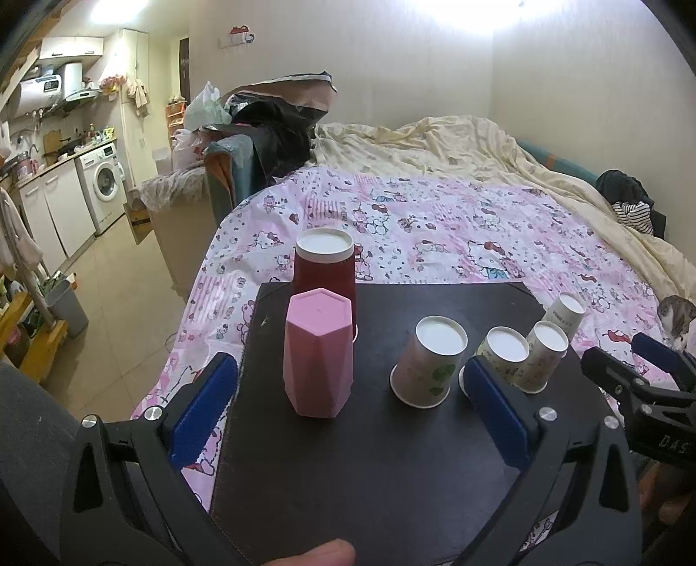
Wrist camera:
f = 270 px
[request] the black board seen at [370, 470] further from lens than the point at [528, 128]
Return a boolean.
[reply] False
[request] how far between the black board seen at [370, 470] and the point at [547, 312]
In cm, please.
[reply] 32.3
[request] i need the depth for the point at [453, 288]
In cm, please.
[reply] 43.7
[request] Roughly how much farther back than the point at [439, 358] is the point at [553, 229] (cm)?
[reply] 43.0
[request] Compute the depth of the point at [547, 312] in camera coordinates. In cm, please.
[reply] 31.6
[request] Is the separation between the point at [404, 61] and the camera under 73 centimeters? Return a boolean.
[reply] False
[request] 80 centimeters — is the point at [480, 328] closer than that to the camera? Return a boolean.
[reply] True
